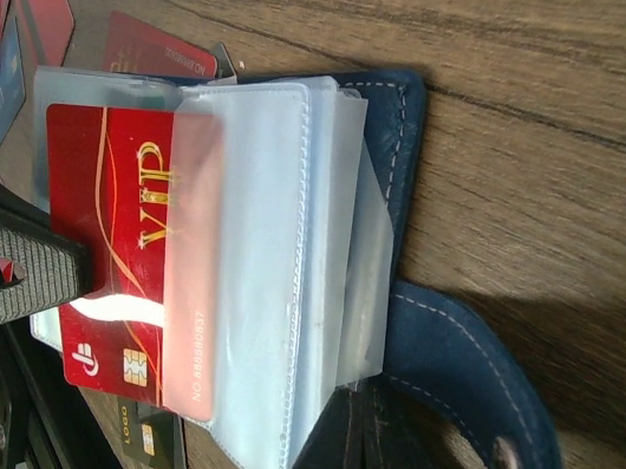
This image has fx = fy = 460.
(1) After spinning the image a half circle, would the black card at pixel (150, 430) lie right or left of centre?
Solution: Right.
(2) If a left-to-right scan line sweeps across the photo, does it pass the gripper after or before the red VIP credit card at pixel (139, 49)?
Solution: After.
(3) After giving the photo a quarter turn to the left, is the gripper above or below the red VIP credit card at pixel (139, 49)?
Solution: Above.
